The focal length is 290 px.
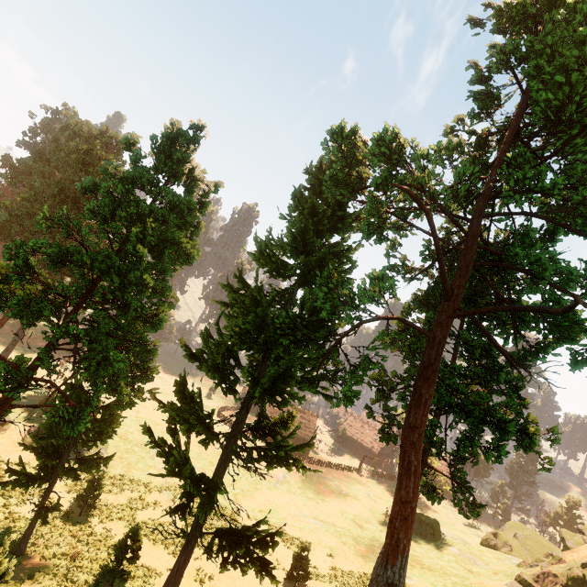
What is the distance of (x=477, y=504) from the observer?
19.9 meters

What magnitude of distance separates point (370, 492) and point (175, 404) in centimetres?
4944

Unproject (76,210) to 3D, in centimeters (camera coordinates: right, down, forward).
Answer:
(-2185, -836, 2956)

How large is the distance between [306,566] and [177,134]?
1225 inches

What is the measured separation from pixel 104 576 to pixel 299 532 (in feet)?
68.2

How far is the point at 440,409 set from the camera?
19.6m

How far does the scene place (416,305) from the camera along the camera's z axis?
21312 millimetres

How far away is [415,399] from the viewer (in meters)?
11.8

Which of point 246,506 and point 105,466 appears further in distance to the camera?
point 246,506

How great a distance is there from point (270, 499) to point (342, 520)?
33.9 feet

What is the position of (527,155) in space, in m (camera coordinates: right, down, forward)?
(10.49, -6.18, 13.13)

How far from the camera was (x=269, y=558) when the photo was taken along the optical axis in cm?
2630

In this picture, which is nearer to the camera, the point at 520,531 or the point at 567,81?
the point at 567,81

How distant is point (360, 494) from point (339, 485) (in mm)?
3632

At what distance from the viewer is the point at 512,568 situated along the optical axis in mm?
34438

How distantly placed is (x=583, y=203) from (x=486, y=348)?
32.6ft

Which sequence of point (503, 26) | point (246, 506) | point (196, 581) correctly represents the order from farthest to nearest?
point (246, 506), point (196, 581), point (503, 26)

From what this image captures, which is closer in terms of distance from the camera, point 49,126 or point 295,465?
point 295,465

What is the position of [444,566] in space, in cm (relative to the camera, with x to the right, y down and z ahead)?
(1672, 3024, 3253)

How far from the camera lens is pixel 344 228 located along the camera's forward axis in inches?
760

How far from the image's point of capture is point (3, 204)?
27.3 metres

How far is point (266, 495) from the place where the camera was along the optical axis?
37.6 metres

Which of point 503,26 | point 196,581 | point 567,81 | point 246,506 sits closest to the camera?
point 567,81
